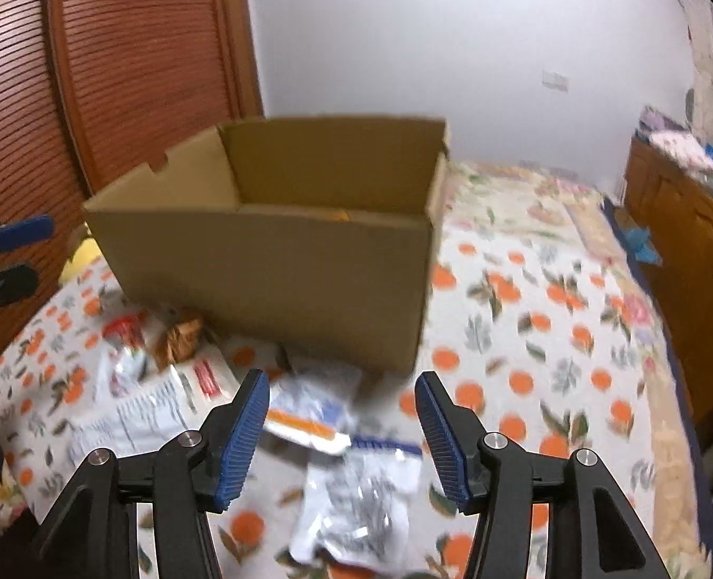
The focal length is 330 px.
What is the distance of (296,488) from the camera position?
16.4cm

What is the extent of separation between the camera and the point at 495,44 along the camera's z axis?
133.9 centimetres

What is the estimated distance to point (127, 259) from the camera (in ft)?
0.777

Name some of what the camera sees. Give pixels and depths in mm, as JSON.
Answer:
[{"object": "box", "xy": [271, 270], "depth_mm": 187}, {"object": "silvery packet", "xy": [361, 502], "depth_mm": 148}, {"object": "slatted wooden door", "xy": [139, 75], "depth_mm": 659}]

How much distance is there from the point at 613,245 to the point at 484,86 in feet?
4.232

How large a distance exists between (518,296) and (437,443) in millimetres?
228

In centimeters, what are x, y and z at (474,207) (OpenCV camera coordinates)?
(38.7, -26.8, 99.9)

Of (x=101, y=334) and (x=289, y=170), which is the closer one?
(x=101, y=334)

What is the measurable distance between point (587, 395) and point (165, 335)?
34.9cm

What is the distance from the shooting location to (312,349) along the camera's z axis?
0.770 ft

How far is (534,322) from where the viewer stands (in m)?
0.251

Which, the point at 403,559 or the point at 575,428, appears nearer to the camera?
the point at 403,559

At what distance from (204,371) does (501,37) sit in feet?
6.805

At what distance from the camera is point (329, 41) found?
1.599 meters

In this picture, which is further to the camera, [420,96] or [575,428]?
[420,96]

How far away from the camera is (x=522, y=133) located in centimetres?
166.1

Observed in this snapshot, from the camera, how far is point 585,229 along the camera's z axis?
2.847ft

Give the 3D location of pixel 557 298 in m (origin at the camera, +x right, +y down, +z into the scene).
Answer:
(0.193, 0.008, 0.269)
